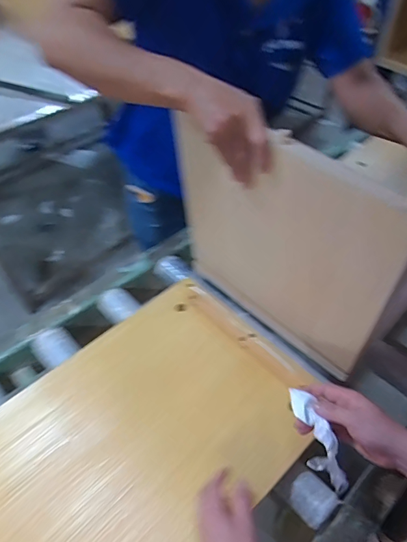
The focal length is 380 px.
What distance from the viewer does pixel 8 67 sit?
49.51 inches

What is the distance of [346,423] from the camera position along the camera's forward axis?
437 millimetres

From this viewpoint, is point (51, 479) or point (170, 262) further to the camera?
point (170, 262)

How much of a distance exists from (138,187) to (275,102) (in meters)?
0.394

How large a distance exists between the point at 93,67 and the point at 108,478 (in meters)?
0.597

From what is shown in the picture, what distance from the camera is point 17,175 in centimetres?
252.2

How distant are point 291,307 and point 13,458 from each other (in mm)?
487

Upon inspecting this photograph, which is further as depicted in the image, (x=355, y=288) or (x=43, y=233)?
(x=43, y=233)

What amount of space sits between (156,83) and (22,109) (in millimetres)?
906

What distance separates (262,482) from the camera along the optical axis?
0.569 m

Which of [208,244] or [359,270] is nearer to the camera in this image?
[359,270]

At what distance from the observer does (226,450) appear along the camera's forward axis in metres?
0.620

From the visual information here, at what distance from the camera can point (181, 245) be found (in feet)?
2.946

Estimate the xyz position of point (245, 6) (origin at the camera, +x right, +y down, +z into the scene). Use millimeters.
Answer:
(67, -404, 616)

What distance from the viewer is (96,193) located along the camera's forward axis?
6.989 feet

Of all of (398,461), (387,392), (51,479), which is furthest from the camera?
(387,392)

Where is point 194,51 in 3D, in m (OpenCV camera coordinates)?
(-0.012, -0.356, 0.657)

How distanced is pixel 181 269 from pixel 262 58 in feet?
1.439

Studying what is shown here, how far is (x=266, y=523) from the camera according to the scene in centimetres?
90.8

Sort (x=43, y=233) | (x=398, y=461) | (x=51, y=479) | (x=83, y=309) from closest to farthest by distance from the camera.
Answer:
(x=398, y=461)
(x=51, y=479)
(x=83, y=309)
(x=43, y=233)

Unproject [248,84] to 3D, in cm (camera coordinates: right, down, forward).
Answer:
(7.8, -31.4, 67.1)

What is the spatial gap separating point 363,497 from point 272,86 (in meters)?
0.699

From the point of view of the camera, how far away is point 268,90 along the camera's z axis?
695mm
